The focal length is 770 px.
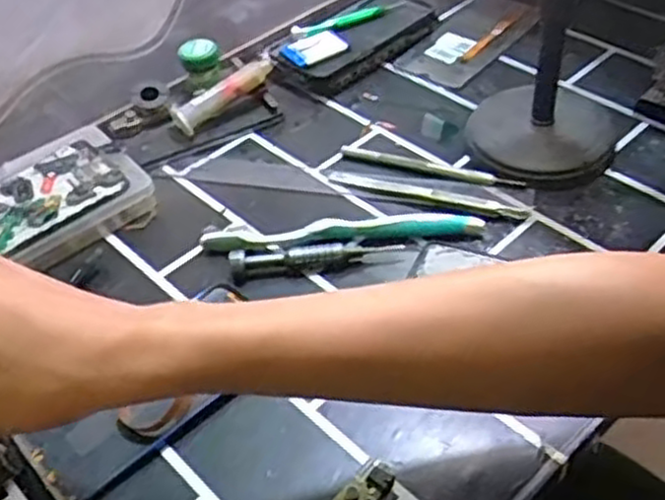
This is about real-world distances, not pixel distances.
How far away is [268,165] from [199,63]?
112 millimetres

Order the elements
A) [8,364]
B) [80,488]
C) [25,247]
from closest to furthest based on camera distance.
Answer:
[8,364] → [80,488] → [25,247]

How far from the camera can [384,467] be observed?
40.1 centimetres

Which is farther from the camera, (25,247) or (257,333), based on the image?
(25,247)

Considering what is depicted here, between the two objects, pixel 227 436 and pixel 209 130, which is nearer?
pixel 227 436

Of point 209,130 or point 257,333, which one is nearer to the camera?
point 257,333

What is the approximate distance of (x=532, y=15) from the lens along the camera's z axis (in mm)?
643

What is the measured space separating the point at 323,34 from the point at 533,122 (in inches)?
7.81

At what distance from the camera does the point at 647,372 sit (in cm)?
32.2

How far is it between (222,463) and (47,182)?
0.824ft

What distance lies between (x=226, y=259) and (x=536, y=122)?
0.807ft

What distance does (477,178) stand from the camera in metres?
0.55

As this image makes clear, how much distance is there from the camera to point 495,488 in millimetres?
391

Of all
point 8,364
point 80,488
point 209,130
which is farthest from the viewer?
point 209,130

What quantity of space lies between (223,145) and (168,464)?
27.2cm

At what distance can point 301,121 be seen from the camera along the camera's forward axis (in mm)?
615

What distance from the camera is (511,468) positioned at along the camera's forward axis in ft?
1.31

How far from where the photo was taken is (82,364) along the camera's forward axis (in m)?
0.30

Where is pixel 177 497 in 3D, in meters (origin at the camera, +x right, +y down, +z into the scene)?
(-0.080, 0.128, 0.402)

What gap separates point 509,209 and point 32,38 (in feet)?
1.18

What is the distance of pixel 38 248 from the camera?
0.52m

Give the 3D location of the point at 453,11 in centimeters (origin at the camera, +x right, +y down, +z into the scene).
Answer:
(11.3, -22.2, 71.9)

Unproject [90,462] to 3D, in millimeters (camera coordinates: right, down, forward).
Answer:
(-130, 114, 419)
